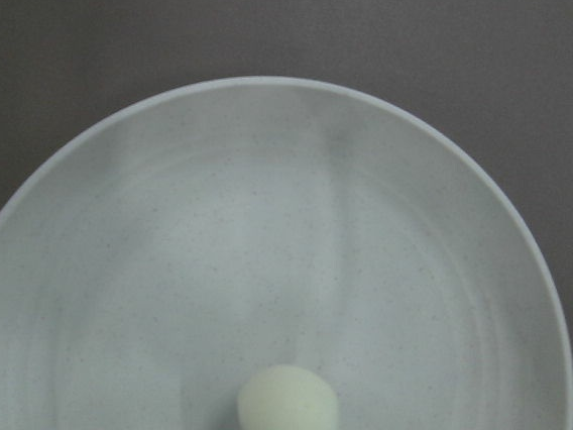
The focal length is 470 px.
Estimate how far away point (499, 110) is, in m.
0.19
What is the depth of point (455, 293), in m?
0.17
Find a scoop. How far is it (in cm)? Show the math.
Position in the image: (284, 397)
Edges: (238, 397), (336, 397)
Apparent span = 336 − 238 = 98 px
True span ≈ 3.5 cm
Distance = focal length × true span / apparent span = 470 × 3.5 / 98 = 16.8 cm
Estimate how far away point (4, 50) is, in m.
0.17
